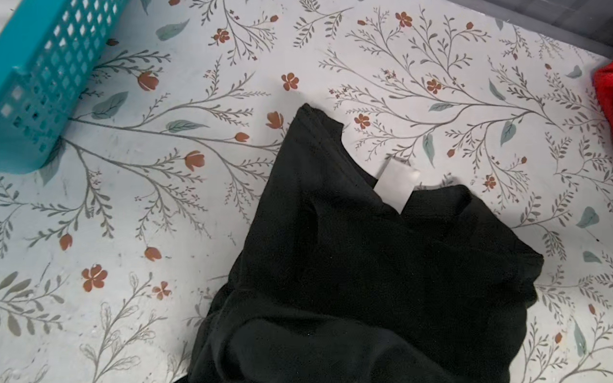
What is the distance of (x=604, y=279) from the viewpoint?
0.298 meters

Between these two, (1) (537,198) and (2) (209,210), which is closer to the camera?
(2) (209,210)

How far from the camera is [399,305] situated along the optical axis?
0.243m

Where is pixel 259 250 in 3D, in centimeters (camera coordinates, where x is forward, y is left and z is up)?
(24.1, 3.4, -4.2)

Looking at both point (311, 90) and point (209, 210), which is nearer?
point (209, 210)

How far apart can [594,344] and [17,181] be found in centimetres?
49.5

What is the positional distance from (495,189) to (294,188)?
20.3 centimetres

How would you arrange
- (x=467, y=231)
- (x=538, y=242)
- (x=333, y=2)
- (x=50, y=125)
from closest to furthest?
(x=50, y=125)
(x=467, y=231)
(x=538, y=242)
(x=333, y=2)

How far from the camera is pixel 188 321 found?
0.236 metres

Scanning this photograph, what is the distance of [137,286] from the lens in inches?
9.40

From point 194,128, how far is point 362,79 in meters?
0.160

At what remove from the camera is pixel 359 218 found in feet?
0.846

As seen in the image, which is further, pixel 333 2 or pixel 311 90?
pixel 333 2

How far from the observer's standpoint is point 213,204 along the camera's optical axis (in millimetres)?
264

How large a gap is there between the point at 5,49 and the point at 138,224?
12.1cm

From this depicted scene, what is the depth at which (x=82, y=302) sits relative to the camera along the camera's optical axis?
23.1cm

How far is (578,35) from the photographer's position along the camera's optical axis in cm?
41.8

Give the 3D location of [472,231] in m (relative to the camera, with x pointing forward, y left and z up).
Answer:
(0.277, -0.148, -0.034)

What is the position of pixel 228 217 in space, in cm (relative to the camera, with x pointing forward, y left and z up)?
(26.3, 6.1, -2.0)

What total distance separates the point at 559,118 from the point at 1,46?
45.6cm

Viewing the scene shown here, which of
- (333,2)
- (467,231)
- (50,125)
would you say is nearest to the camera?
(50,125)

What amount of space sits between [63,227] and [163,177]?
0.240ft

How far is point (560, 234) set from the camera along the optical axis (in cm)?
30.5
